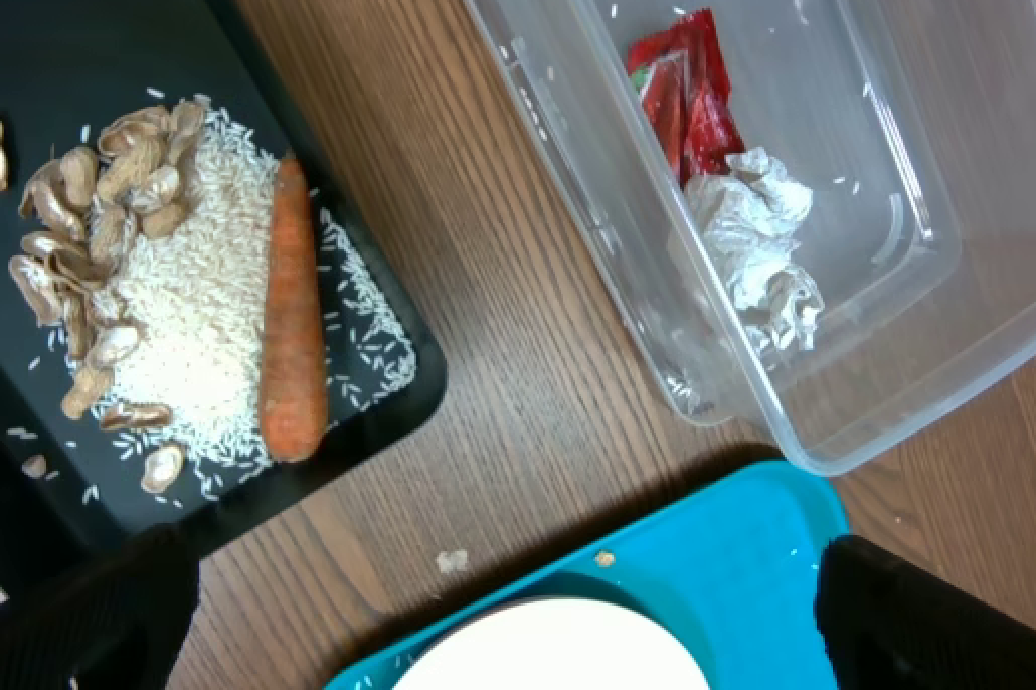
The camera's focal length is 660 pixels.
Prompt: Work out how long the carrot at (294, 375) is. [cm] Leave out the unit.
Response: 12.4

